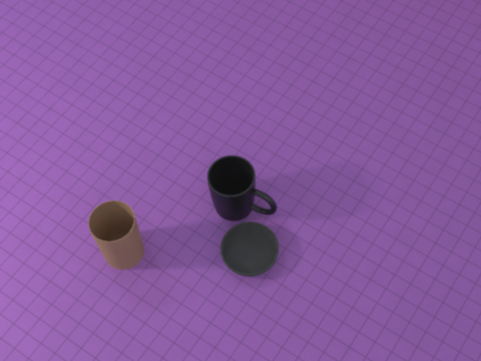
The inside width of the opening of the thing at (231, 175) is 7 cm.
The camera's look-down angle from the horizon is 60°.
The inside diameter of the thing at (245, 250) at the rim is 9 cm.
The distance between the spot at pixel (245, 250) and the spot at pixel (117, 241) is 21 cm.
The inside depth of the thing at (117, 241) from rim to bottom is 10 cm.
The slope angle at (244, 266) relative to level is 0°.
